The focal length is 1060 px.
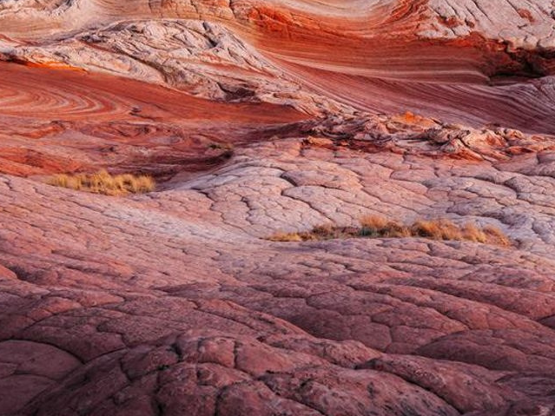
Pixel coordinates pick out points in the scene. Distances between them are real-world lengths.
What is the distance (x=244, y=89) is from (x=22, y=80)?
275 inches

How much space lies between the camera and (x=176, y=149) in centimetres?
2738

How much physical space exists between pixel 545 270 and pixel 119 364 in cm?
935

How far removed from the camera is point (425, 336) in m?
10.2

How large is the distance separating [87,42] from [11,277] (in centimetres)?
2455

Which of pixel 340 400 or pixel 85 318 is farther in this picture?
pixel 85 318

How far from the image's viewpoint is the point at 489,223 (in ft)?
66.5

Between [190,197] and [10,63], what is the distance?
47.0 ft

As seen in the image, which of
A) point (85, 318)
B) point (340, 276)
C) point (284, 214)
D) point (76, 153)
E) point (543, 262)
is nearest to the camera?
point (85, 318)

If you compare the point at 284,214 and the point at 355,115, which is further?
the point at 355,115

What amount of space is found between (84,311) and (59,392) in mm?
2607

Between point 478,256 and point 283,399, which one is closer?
point 283,399

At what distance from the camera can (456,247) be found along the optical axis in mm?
16153

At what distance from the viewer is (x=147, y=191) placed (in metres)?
22.3

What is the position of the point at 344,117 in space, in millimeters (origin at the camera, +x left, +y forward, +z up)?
(-1826, 28930, 2459)

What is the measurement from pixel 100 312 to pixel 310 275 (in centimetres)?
460

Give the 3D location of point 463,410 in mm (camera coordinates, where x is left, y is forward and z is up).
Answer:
(-1239, 7086, -1345)

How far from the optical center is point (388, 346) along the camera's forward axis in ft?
32.8

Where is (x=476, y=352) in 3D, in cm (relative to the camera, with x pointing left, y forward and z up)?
(-181, 961, -131)

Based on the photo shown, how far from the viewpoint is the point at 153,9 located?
40696 millimetres

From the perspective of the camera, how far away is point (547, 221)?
2003 cm

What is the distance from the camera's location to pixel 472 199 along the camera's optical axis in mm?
21967

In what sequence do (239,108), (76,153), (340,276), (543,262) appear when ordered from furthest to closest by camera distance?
(239,108) → (76,153) → (543,262) → (340,276)
